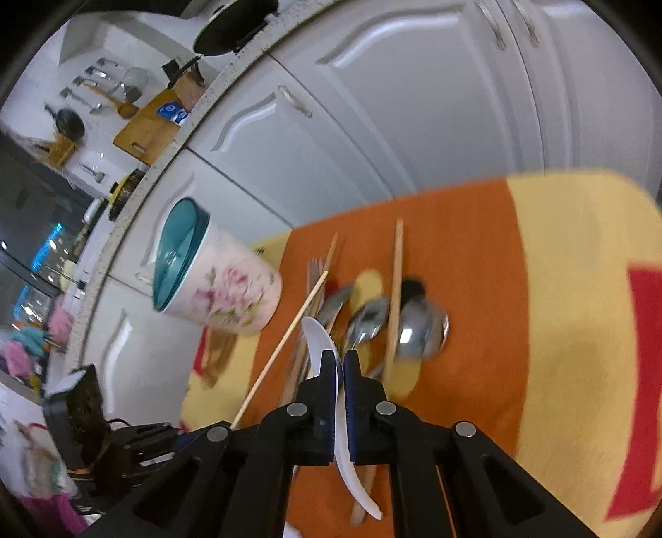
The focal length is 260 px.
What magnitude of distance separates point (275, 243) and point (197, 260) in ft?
0.511

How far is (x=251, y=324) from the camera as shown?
0.271 metres

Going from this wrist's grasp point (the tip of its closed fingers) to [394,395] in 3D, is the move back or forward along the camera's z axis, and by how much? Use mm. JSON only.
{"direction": "forward", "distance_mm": 31}

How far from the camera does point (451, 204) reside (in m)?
0.192

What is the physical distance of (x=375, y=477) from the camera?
0.140 meters

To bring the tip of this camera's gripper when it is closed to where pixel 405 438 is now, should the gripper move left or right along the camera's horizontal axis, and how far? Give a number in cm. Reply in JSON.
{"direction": "right", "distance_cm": 2.0}

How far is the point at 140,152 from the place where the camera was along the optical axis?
69.5 centimetres

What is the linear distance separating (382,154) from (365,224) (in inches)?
16.71

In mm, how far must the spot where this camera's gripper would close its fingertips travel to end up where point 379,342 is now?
66

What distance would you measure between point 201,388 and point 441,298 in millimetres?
339

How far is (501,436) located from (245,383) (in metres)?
0.252

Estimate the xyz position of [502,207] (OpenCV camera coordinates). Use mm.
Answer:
(133, -68, 160)

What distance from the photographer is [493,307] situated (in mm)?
142

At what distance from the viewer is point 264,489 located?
0.149 feet

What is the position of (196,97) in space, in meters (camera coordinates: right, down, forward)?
(-0.576, -0.831, 0.722)

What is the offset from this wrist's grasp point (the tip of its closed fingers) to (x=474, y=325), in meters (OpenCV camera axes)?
(0.090, -0.016, 0.017)

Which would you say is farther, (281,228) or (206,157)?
(281,228)

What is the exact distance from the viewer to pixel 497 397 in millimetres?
118

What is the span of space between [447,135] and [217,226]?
0.514m

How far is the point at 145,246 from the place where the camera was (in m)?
0.561

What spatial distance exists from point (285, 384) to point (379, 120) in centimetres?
54.6

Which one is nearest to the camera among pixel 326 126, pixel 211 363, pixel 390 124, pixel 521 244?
pixel 521 244

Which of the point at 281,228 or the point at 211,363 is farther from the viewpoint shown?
the point at 281,228

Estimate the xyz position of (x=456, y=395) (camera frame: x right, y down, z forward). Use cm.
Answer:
(7.6, 6.2, 13.5)

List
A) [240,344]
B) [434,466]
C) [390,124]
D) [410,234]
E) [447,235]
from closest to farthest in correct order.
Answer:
[434,466], [447,235], [410,234], [240,344], [390,124]

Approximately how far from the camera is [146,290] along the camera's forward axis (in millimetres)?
568

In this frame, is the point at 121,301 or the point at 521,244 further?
the point at 121,301
